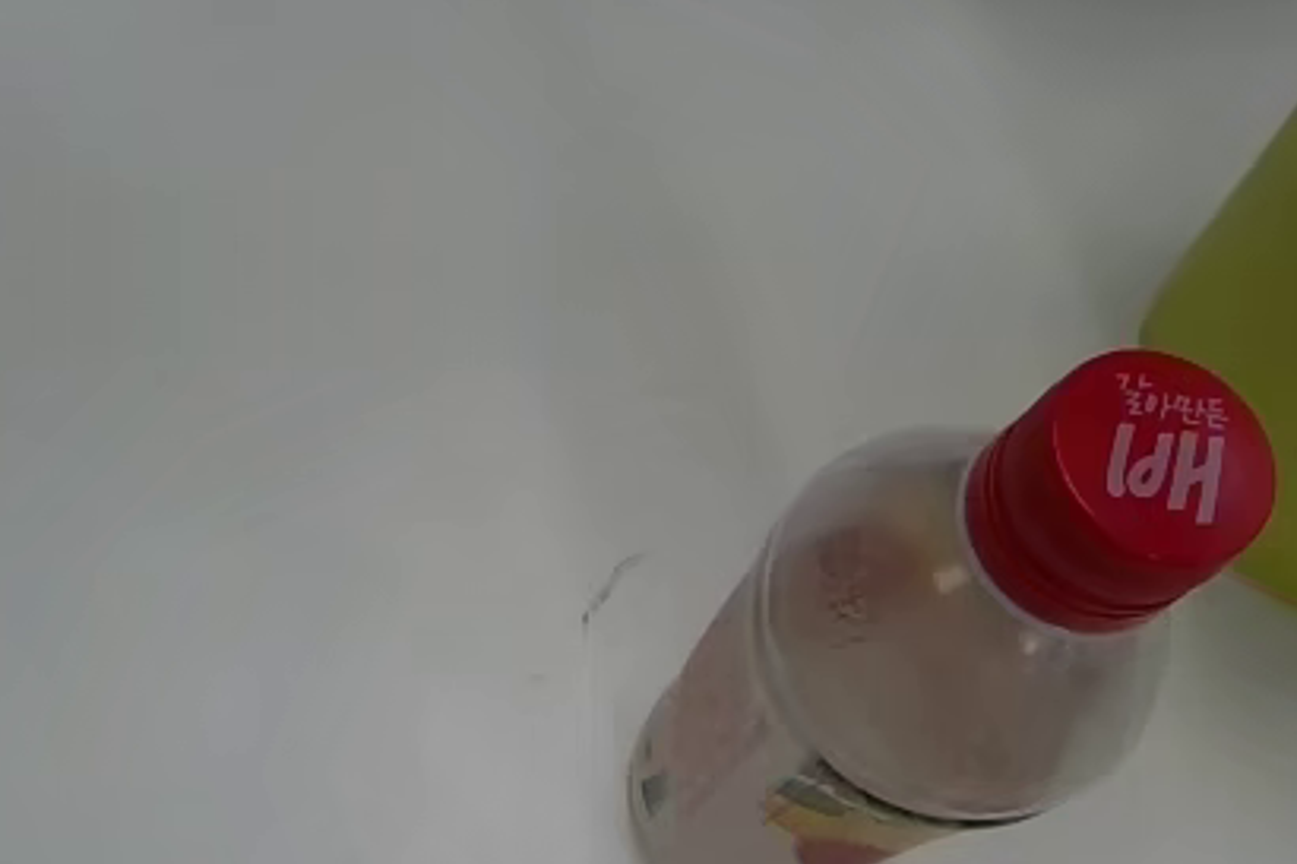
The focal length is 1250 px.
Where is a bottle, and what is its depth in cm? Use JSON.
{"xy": [912, 640], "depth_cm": 18.1}
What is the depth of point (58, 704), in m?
0.315
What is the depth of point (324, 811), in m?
0.316
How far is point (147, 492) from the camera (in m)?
0.340
